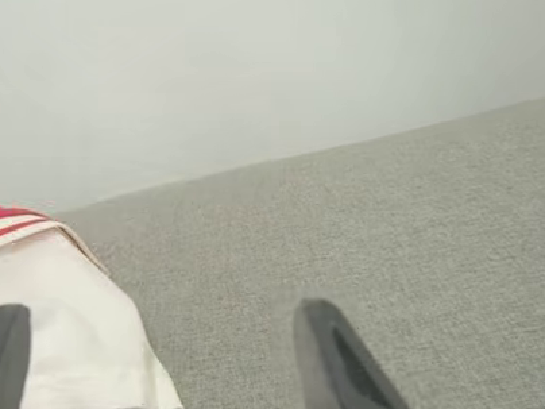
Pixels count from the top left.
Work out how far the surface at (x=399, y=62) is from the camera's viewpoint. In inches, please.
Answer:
Roughly 23.6in from the viewpoint.
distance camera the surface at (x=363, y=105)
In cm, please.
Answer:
Depth: 60.9cm.
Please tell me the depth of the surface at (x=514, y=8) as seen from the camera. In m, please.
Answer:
I'd estimate 0.592m.
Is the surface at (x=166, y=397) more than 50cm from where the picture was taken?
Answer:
No
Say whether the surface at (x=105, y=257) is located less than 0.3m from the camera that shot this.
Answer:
No
